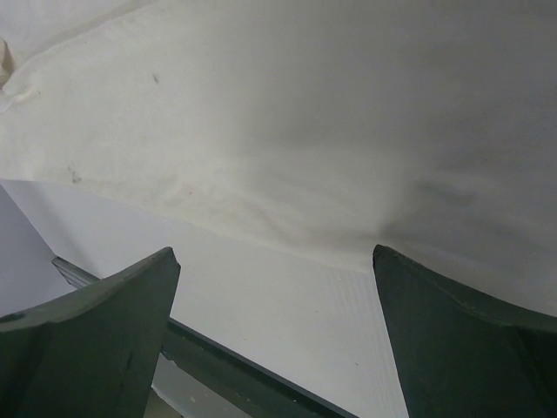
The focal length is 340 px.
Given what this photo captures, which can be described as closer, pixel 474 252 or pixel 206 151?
pixel 474 252

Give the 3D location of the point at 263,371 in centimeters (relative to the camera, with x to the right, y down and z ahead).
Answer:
(-1.7, 16.8, 36.0)

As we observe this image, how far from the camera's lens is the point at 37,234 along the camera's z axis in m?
0.77

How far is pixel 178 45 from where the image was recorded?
160 mm

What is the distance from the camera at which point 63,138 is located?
12.43 inches

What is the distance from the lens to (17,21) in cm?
23.7

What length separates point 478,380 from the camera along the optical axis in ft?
0.24

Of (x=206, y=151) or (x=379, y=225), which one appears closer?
(x=379, y=225)

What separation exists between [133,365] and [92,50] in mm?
190

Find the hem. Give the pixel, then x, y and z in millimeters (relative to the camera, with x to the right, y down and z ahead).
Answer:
(235, 227), at (-29, 9, 224)

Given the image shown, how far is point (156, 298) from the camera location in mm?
121

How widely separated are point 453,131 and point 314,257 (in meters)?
0.10

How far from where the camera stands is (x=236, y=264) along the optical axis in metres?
0.26

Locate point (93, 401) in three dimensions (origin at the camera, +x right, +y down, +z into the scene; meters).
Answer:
(-0.045, 0.045, 0.081)

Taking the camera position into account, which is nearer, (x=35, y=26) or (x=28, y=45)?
(x=35, y=26)

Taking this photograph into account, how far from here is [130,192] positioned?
288 mm

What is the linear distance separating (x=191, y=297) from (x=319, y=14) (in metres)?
0.31

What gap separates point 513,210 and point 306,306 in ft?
0.49
